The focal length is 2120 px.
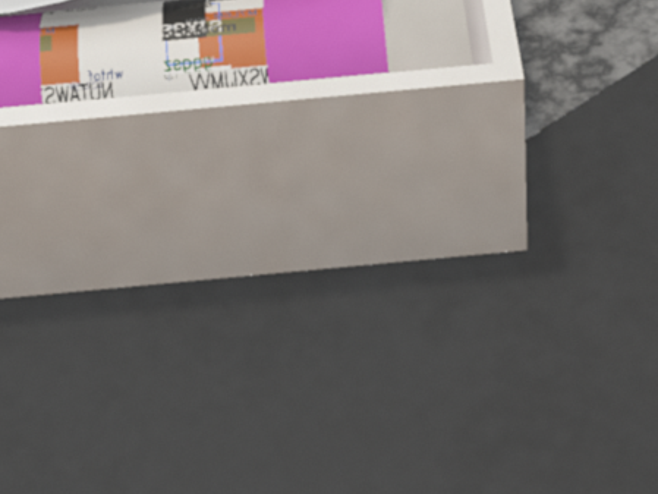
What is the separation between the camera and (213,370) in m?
0.686

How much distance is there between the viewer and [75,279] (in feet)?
2.337

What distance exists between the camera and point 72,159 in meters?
0.675

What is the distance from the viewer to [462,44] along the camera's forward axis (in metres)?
0.789

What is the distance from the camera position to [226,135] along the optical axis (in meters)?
0.671

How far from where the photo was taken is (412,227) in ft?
2.308

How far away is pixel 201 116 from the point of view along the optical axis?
665 mm

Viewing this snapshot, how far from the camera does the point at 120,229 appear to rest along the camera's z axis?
697 millimetres
